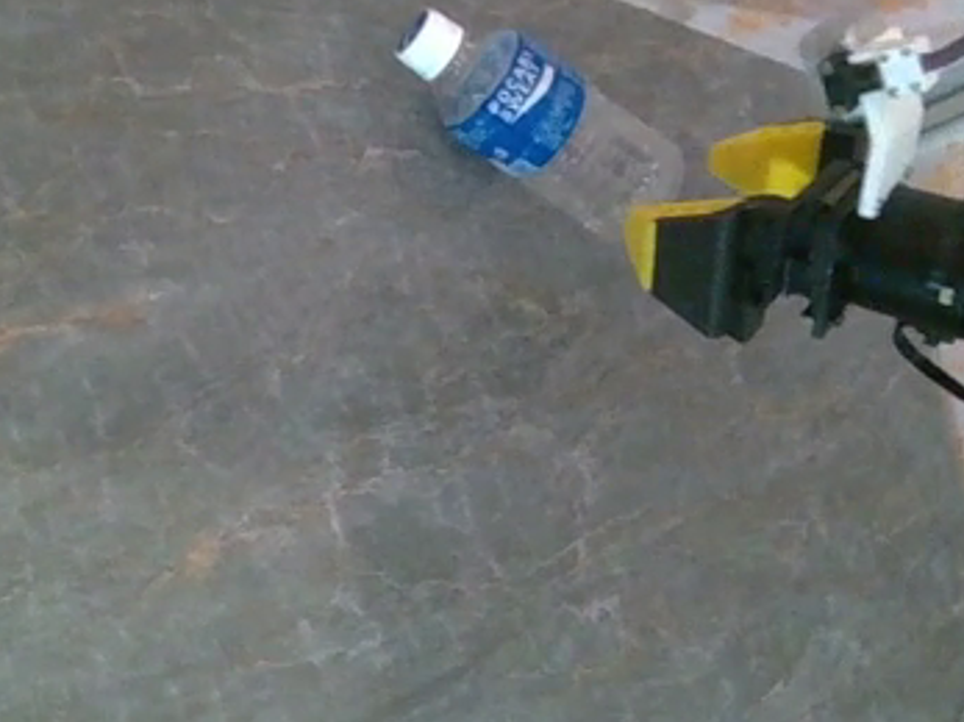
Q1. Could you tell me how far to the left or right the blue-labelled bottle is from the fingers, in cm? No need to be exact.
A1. right: 2 centimetres

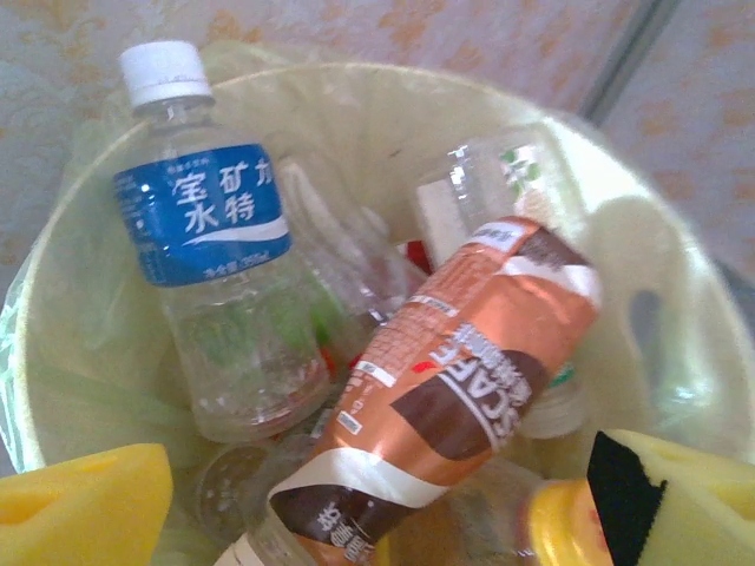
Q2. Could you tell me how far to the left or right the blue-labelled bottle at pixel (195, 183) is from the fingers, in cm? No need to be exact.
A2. left: 7 centimetres

